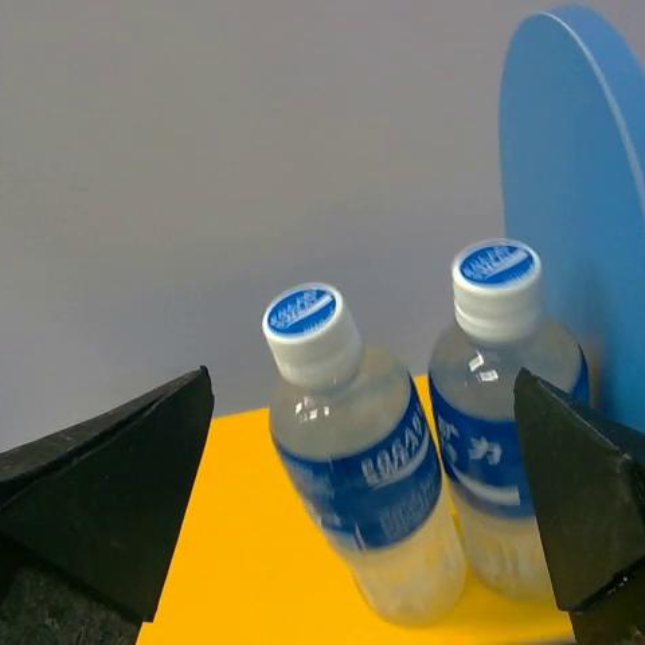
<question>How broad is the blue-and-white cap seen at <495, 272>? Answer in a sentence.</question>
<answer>Edge to edge, the blue-and-white cap seen at <495, 272> spans 2.8 centimetres.</answer>
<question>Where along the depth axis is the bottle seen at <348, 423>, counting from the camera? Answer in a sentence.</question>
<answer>In camera coordinates, the bottle seen at <348, 423> has a depth of 19.2 centimetres.</answer>
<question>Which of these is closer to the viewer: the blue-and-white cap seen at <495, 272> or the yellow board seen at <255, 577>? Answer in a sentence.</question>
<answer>Of the yellow board seen at <255, 577> and the blue-and-white cap seen at <495, 272>, the one nearer the lens is the blue-and-white cap.</answer>
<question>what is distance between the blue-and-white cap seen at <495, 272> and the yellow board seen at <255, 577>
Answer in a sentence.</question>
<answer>distance from the blue-and-white cap seen at <495, 272> to the yellow board seen at <255, 577> is roughly 26.4 centimetres</answer>
